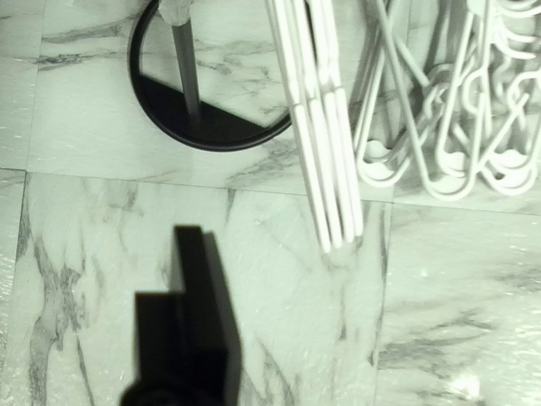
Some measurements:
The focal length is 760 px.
What is the depth value of point (386, 67)?
approx. 677 millimetres
What's the camera's distance to point (459, 328)?
approx. 648 millimetres
Along the viewing direction, how far away is point (166, 305)?
approx. 133 millimetres
What's the distance from my viewpoint to point (539, 367)?
approx. 646 millimetres
Tell me the distance between the camera and point (16, 134).
approx. 655 millimetres
Give an estimate of the distance between point (459, 328) and point (60, 209).
approx. 337 millimetres
Give the depth of point (119, 3) relative to the camera.
approx. 677 millimetres
